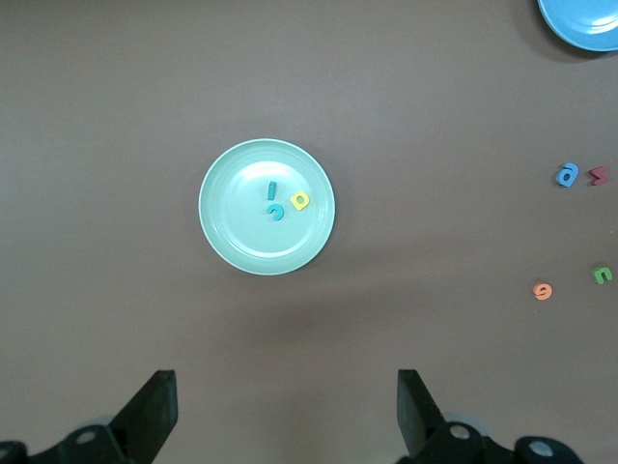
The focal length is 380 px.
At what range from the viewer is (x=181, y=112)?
0.547 meters

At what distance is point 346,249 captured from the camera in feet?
1.892

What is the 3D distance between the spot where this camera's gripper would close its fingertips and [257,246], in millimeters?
413

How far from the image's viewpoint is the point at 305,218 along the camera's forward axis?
56.1 centimetres

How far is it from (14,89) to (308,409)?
0.663 meters

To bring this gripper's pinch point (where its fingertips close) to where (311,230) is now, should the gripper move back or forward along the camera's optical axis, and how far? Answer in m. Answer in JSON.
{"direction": "forward", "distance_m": 0.397}

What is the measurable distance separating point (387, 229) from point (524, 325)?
272 millimetres

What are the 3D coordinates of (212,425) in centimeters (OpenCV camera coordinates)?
(-16.6, 31.7, 62.2)

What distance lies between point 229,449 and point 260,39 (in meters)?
0.654

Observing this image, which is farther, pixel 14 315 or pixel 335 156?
pixel 14 315

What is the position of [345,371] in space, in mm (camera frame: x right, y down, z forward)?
(54, 220, 606)

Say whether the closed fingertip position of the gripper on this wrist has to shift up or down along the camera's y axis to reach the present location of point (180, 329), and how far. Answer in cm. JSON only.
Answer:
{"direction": "down", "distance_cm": 8.6}

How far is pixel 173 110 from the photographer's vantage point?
54.7 cm

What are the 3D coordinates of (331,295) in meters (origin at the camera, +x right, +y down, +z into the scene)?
(0.031, 0.092, 0.587)

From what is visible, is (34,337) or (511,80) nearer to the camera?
(511,80)

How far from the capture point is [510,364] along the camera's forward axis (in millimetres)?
603

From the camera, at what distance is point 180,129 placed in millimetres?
551

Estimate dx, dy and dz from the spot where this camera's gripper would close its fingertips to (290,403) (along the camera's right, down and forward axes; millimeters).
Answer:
(-26, 214, 451)

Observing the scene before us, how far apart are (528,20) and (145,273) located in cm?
67.6

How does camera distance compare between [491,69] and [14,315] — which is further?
[14,315]

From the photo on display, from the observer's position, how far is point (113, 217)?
0.570 m

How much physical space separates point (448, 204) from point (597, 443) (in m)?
0.481

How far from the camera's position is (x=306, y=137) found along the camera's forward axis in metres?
0.552

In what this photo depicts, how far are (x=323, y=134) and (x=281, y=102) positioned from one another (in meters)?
0.076

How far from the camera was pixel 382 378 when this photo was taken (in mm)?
607
